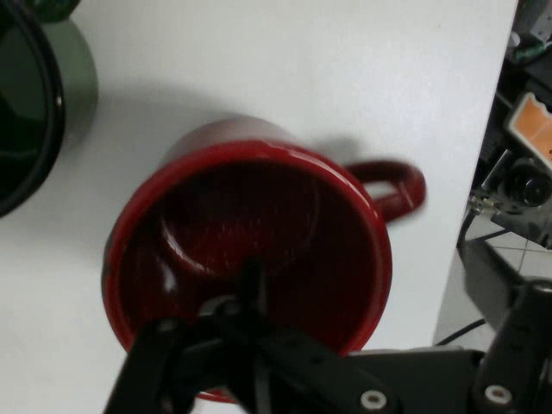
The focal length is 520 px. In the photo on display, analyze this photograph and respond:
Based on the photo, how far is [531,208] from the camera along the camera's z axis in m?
0.688

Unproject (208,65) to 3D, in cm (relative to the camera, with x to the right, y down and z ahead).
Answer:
(-3.1, -6.4, 23.5)

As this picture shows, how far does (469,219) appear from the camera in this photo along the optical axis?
2.751 ft

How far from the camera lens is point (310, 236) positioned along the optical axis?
0.253 meters

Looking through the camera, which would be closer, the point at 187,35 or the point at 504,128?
the point at 187,35

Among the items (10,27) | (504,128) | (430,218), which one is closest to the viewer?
(10,27)

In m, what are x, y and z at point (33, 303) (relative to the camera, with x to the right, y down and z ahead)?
(-0.121, 0.048, 0.262)

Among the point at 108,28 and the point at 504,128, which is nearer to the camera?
the point at 108,28

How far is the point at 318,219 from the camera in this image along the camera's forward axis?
0.249 m

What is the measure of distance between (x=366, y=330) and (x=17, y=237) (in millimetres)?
169

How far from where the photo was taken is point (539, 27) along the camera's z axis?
512 millimetres

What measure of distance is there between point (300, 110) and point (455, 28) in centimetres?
7.9

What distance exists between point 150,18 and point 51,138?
8.7 cm

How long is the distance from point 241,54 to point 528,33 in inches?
15.63

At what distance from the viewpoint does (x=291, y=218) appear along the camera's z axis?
0.252 metres

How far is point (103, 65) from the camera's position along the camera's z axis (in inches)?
9.11

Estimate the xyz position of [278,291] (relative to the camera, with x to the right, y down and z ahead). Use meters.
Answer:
(0.001, 0.041, 0.247)

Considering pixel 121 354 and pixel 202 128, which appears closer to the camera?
pixel 202 128

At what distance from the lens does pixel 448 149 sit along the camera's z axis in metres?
0.256

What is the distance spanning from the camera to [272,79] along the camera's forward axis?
239 millimetres

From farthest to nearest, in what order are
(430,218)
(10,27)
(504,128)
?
(504,128) → (430,218) → (10,27)

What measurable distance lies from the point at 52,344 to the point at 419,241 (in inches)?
7.69

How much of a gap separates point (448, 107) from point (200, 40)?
11.9cm
